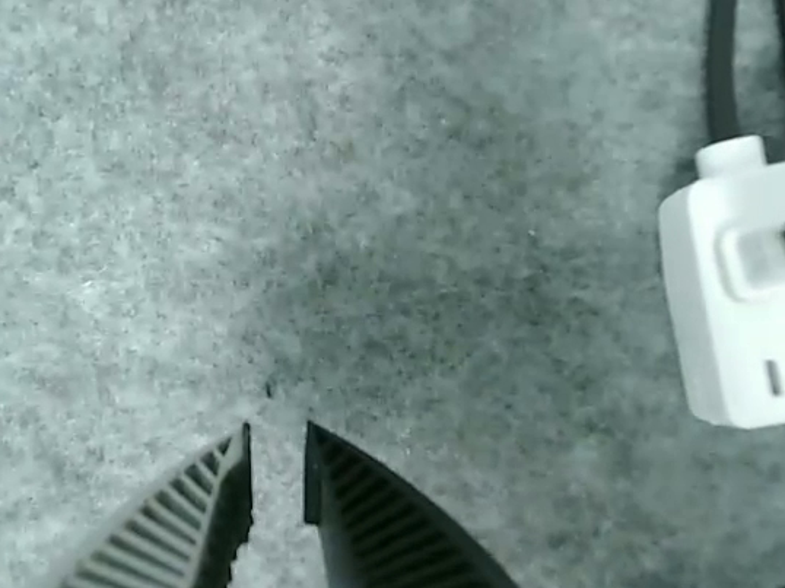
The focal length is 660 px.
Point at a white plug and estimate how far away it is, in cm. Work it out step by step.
Location: (730, 264)
Opposite edges: (728, 140), (728, 425)
Size in the image = 425 − 140 = 285 px
True size ≈ 5.6 cm
Depth = focal length × true size ÷ size in the image = 660 × 5.6 ÷ 285 = 13.0 cm
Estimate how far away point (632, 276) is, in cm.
14.5
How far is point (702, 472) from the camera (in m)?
0.145
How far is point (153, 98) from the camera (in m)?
0.154
